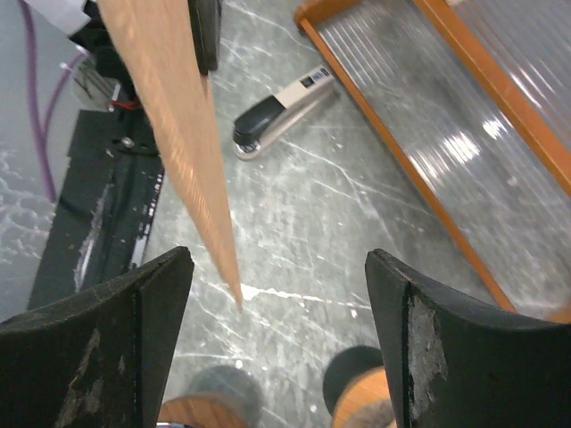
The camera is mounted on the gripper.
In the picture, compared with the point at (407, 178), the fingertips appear lower.
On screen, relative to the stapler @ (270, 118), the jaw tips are lower.
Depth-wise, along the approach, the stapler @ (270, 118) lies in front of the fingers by 25.1 centimeters.
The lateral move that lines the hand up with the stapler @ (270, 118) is 2.2 centimeters to the left.
